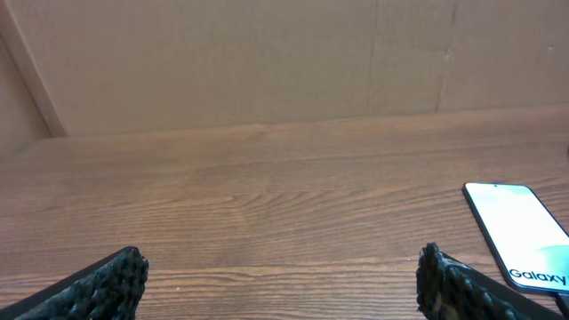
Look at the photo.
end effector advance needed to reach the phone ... 0.153 metres
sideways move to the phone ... right 0.242 metres
